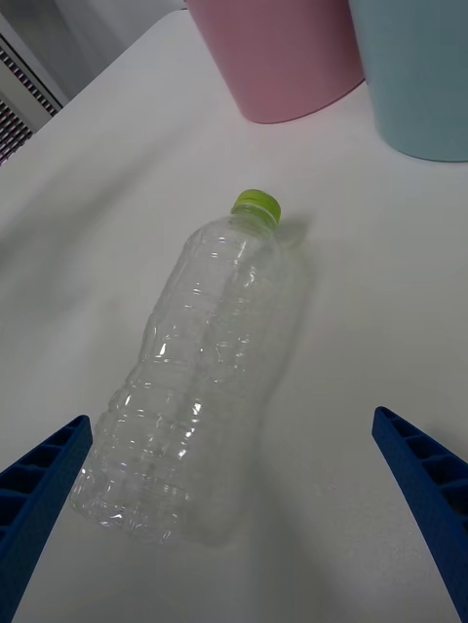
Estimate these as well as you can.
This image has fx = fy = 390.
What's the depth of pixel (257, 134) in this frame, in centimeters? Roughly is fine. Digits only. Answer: 36
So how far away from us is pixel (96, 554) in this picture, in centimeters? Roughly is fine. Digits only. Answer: 21
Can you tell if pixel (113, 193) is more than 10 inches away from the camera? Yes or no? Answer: Yes.
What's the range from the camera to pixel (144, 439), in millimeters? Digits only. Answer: 177
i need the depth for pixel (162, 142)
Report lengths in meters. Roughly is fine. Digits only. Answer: 0.45
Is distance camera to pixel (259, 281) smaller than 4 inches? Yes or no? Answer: No.
